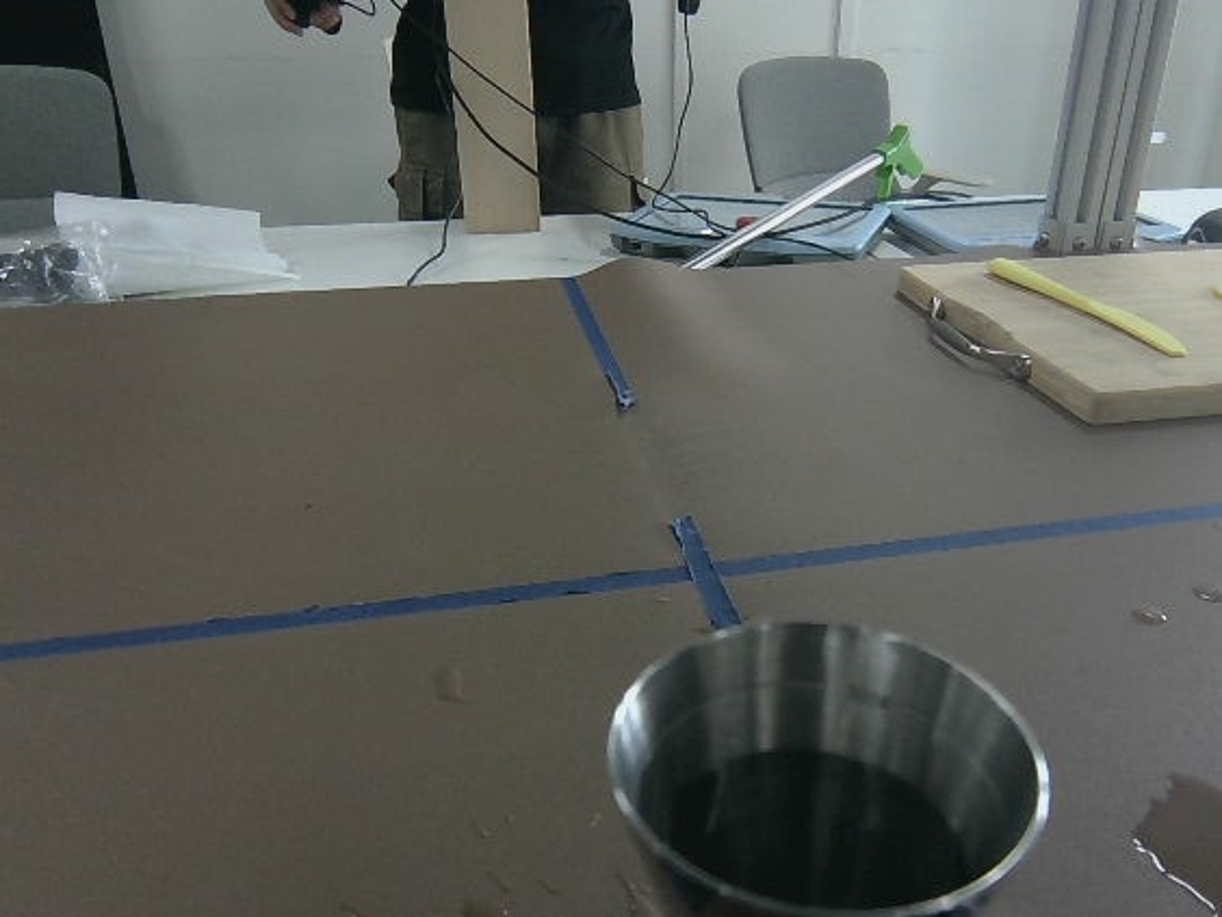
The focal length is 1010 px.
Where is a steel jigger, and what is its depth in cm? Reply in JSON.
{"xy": [826, 792], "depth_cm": 18.3}
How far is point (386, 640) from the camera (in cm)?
32.8
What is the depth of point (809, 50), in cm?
252.0
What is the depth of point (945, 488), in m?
0.424
